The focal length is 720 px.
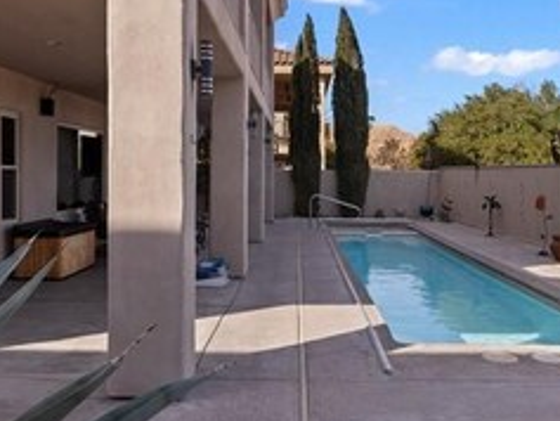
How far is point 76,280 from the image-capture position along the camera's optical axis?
1011 cm

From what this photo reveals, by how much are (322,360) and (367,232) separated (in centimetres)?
1401

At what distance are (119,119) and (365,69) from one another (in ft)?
73.2

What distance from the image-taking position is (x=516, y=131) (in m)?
29.8

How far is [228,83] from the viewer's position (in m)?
11.1

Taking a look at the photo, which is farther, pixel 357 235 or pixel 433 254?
pixel 357 235

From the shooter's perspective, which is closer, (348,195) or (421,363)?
(421,363)

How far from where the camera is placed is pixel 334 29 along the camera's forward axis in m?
26.3

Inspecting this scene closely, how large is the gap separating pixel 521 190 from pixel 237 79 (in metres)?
7.89

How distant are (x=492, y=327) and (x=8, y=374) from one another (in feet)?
19.1

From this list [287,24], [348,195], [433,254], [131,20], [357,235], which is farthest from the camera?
[287,24]

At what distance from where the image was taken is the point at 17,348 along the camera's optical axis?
6.06 meters

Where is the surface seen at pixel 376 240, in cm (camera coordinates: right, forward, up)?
(245, 1815, -71)

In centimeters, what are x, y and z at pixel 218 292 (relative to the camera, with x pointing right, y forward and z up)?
(-75, 902, -100)

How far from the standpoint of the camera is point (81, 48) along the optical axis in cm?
800

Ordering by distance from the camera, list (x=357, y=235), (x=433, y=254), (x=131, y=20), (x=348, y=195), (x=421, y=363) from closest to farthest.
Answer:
1. (x=131, y=20)
2. (x=421, y=363)
3. (x=433, y=254)
4. (x=357, y=235)
5. (x=348, y=195)

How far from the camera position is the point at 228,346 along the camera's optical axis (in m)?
6.19

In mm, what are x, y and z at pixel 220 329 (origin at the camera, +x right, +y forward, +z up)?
(-547, 6825, -1105)

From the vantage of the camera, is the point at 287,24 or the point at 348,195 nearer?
the point at 348,195

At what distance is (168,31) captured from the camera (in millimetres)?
4698

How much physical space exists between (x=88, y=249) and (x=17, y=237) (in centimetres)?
182

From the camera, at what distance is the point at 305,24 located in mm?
25004

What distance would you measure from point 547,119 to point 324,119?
9.23 metres
